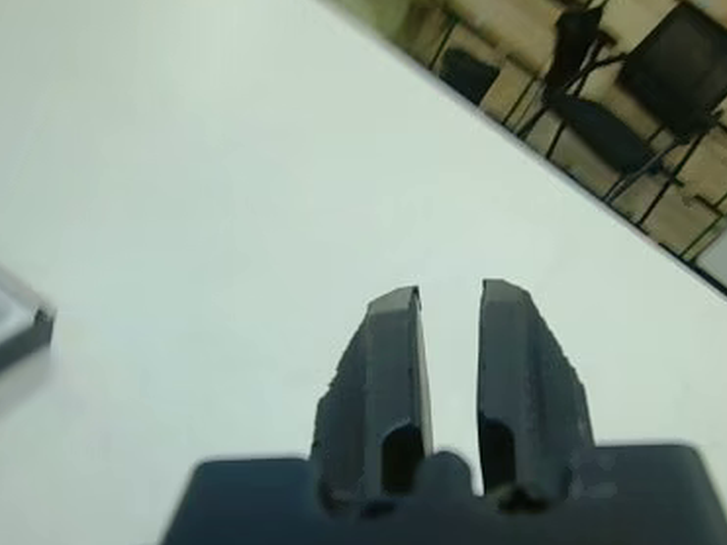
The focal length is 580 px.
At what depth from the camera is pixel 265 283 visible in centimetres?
33.2

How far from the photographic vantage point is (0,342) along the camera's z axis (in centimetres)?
22.4

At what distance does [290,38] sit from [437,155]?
0.19 meters

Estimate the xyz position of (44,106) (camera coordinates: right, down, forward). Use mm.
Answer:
(-176, -91, 366)

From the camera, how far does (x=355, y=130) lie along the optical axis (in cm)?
52.9

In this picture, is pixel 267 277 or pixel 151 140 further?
pixel 151 140

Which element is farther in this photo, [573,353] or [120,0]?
[120,0]

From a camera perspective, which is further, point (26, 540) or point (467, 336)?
point (467, 336)

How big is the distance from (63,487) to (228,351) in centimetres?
8.9

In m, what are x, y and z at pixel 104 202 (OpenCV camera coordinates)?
(-0.130, -0.034, 0.327)

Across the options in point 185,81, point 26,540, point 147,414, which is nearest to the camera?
point 26,540

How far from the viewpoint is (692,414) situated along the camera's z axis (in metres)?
0.43

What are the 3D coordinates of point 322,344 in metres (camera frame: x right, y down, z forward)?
(-0.021, 0.038, 0.313)

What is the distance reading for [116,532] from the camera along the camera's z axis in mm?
209

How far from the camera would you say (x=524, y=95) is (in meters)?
2.70

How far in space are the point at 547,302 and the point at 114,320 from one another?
1.016 feet

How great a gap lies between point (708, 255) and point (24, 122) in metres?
2.86

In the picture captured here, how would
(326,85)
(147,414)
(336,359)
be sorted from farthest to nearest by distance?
(326,85), (336,359), (147,414)

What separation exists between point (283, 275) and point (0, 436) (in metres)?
0.16

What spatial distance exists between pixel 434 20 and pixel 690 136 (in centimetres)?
129.1

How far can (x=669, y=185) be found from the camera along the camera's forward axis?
2.52 metres

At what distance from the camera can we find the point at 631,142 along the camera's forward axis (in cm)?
221.4

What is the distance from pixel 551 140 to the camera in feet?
8.46
